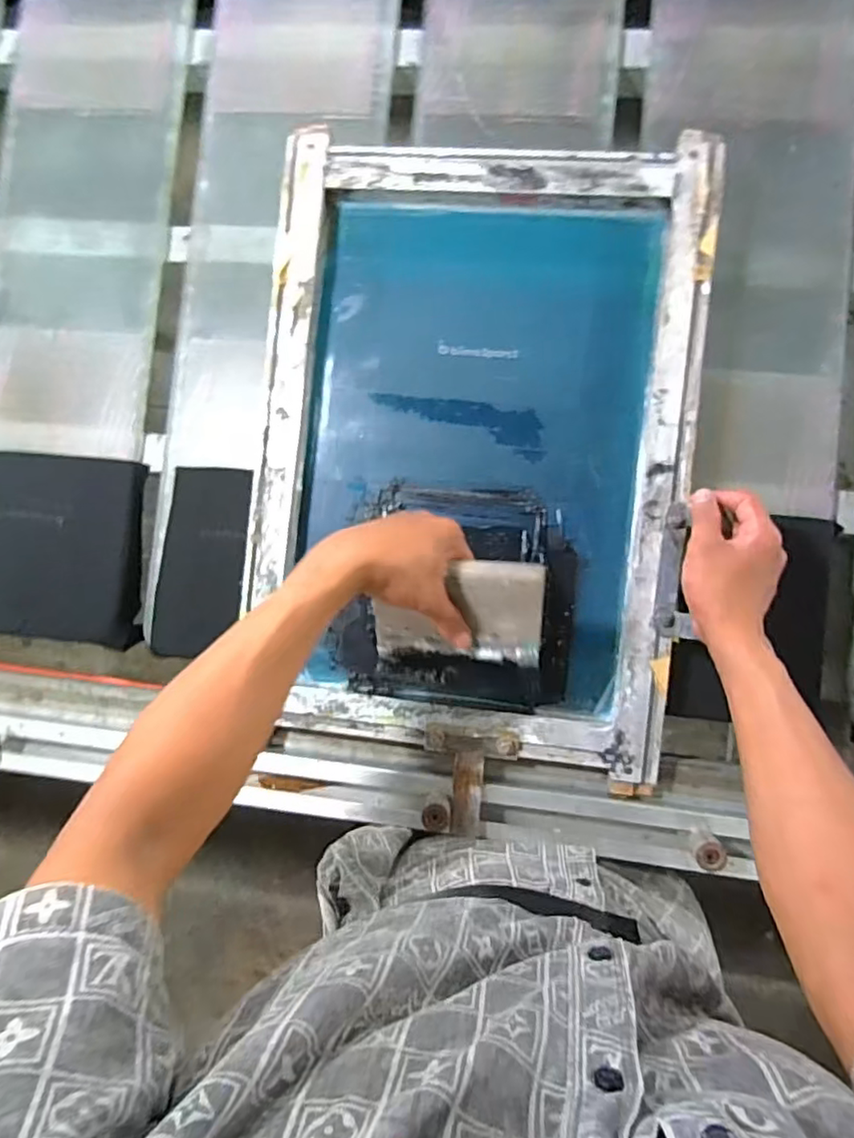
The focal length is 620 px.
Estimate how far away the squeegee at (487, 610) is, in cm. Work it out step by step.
Endpoints: (371, 603), (543, 616)
Real span ~ 13.3 cm
Span in the image = sqrt((543 - 371)**2 + (616 - 603)**2) = 172 px
Depth = focal length * real span / span in the image = 620 * 13.3 / 172 = 47.9 cm
